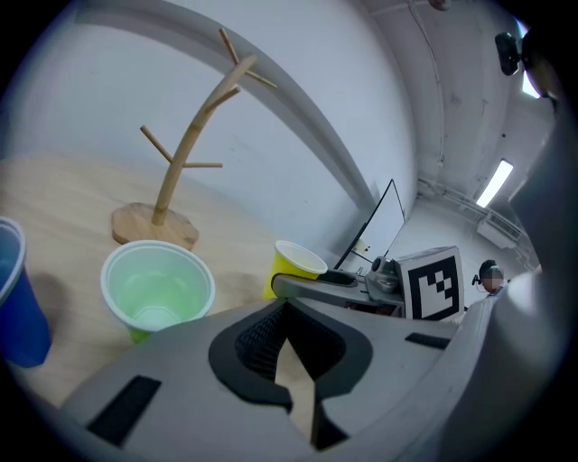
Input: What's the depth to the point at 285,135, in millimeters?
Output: Depth: 788 mm.
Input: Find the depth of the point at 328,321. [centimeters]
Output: Maybe 6.7 cm.
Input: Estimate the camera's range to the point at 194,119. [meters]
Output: I'd estimate 0.148 m.
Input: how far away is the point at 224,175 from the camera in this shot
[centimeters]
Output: 72.5 cm from the camera.
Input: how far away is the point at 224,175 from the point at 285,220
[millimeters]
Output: Approximately 579 mm.
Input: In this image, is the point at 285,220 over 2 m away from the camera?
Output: no
